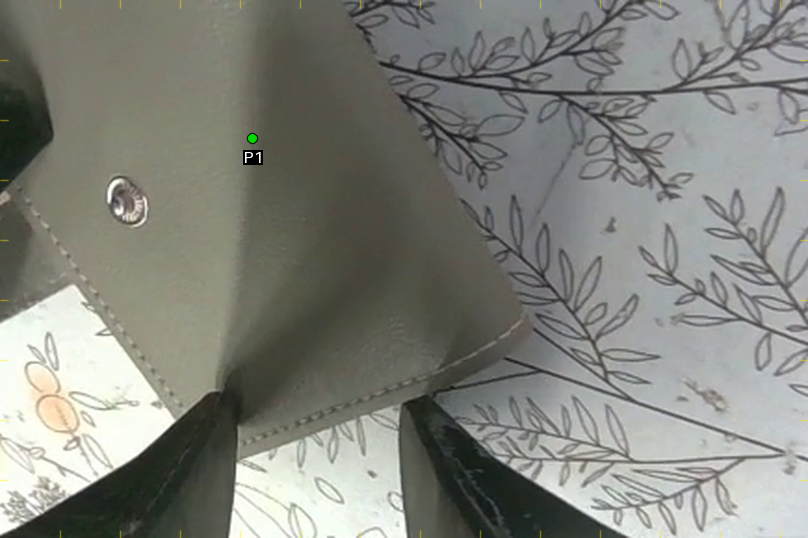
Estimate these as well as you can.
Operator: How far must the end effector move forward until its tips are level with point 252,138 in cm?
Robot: 1.8 centimeters
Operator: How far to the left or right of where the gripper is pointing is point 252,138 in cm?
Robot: 1.0 centimeters left
